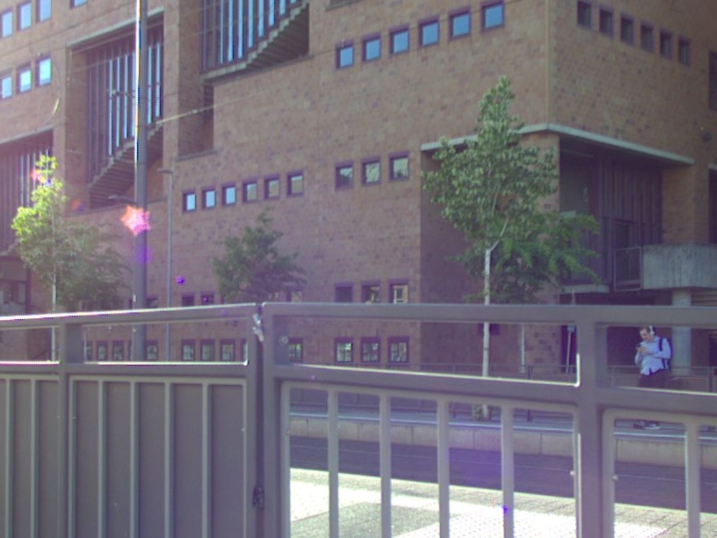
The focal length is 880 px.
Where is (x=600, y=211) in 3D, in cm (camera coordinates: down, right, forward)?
(-191, 844, 3234)

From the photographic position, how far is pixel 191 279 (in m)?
37.5

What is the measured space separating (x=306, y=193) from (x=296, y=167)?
3.72 feet

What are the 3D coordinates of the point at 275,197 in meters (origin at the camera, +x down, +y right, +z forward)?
(-2.83, -3.45, 36.18)

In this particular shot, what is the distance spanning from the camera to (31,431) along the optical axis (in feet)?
50.0

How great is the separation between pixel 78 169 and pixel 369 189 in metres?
19.0

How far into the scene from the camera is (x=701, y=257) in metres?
30.8

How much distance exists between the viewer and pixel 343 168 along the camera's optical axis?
33242 millimetres

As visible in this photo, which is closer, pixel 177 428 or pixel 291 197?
pixel 177 428

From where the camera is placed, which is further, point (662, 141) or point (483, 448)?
point (662, 141)

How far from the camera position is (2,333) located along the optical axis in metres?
47.6

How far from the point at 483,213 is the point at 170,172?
26495 millimetres

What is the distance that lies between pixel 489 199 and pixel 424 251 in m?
16.4

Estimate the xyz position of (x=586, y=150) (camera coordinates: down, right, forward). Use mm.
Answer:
(-3877, 7708, 31514)

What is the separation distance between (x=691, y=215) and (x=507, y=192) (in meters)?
21.7

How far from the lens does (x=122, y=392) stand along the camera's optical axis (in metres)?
21.1

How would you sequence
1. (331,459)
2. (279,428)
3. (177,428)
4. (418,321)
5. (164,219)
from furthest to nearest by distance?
(164,219), (418,321), (177,428), (279,428), (331,459)

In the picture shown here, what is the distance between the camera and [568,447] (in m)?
11.7

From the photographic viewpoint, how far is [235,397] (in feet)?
62.1

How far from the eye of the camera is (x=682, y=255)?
3062cm

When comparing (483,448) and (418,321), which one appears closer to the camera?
(483,448)

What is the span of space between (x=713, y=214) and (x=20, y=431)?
30.5m

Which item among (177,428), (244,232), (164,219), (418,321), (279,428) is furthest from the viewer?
(164,219)
